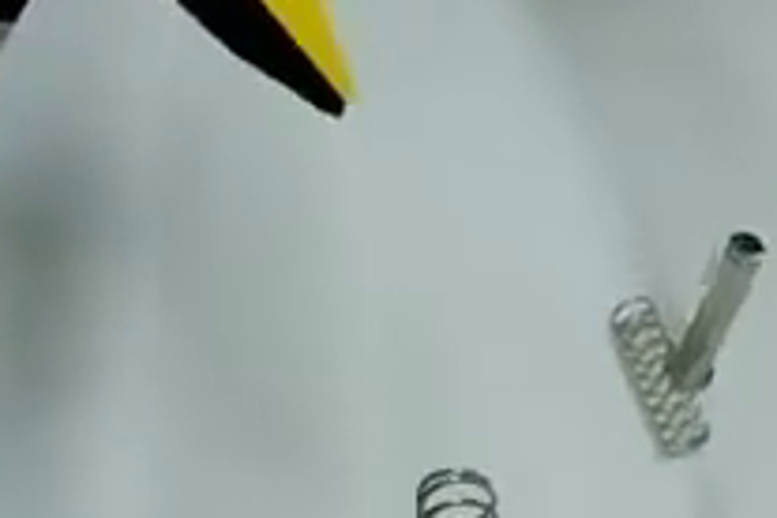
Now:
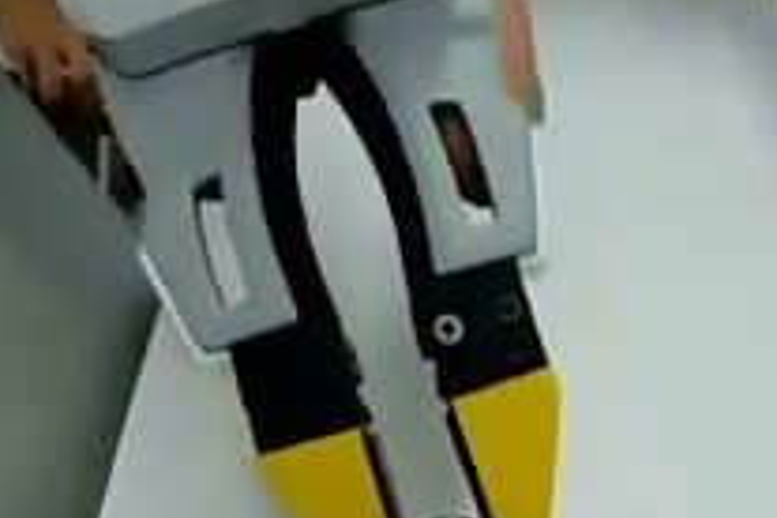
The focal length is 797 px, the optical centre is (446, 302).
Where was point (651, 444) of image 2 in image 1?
[410, 276]
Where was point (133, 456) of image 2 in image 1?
out of view
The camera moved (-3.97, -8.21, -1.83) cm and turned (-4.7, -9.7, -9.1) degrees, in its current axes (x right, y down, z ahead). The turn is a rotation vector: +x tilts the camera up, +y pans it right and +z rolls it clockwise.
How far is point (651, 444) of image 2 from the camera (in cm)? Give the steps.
In image 1: (410, 276)
Lens distortion: small
With the camera's turn undone = (410, 276) rotated by (4.7, 9.7, 9.1) degrees = (555, 215)
Shift in y = 215 - 444 = -229 px
Pixels from centre = 215 - 302 = -87 px
Depth = (focal length · move down - pixels from centre · move ahead) / shift = (797 · (-8.21) - (-87) · (-1.83)) / (-229) = (-6543.37 - 159.21) / (-229) = -6702.58 / (-229) = 29.3 cm
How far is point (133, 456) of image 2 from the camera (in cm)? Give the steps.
In image 1: out of view, so can't triangulate
Depth ≈ 27.7 cm
